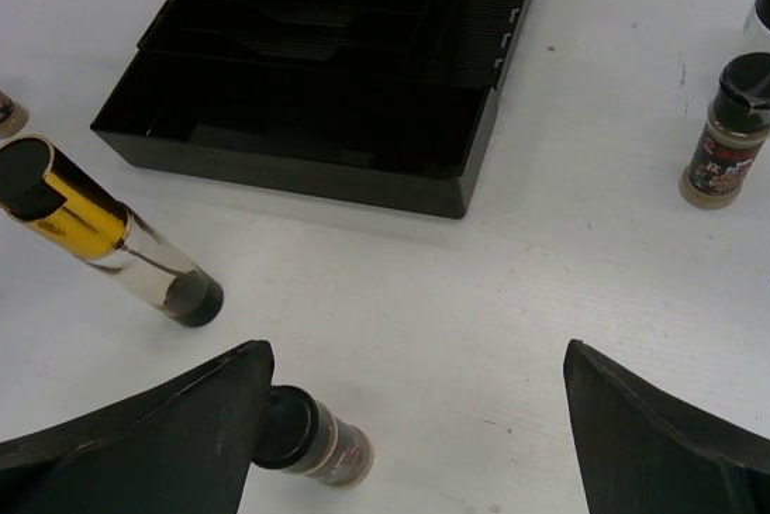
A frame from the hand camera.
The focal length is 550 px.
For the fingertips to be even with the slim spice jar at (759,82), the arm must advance 20.1 cm.
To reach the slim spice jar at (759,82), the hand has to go right.
